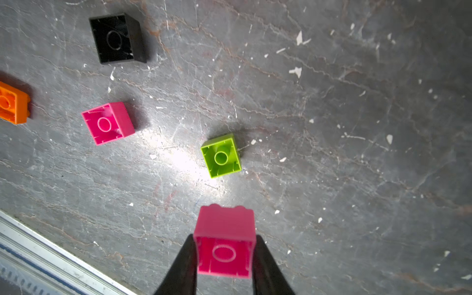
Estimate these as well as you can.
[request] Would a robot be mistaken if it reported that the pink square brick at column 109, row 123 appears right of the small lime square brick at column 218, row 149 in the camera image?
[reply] yes
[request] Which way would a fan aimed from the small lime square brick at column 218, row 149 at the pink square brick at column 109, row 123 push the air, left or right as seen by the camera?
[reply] left
